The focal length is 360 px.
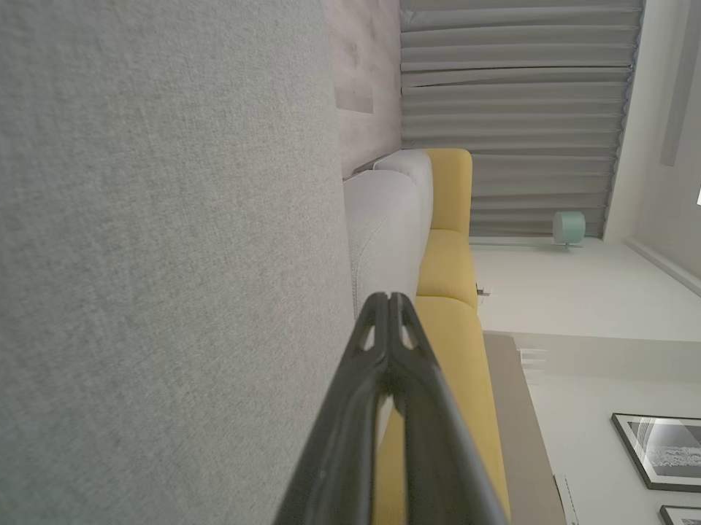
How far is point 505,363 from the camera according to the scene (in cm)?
169.0

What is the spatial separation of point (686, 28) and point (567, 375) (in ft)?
9.83

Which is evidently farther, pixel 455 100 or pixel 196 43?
pixel 455 100

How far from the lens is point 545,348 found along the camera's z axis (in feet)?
6.28

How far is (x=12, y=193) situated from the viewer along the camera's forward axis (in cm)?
10.1

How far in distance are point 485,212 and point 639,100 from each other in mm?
1629

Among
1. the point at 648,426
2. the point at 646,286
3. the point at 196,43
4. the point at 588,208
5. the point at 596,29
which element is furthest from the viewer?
the point at 588,208

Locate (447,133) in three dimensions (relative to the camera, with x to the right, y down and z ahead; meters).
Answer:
(0.940, -1.256, 3.433)

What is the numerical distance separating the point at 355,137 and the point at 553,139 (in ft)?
7.83

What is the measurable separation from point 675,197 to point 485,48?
207.0cm

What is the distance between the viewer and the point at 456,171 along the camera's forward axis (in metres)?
2.73

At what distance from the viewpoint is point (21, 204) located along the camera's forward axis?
0.10m

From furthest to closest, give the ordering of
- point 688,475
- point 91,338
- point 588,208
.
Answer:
point 588,208
point 688,475
point 91,338

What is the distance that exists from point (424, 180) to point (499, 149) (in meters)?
1.78

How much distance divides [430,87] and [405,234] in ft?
9.15

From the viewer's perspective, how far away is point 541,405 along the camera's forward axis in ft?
5.70

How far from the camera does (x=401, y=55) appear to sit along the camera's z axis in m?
3.29

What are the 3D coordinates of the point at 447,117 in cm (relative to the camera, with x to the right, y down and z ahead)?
(92.4, -139.5, 337.6)

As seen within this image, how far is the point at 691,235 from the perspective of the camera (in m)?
2.45

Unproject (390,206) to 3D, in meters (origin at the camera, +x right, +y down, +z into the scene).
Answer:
(0.113, -0.158, 1.013)

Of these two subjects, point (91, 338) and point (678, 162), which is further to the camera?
point (678, 162)

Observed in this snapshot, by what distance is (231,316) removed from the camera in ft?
0.61

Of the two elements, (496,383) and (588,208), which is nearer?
(496,383)
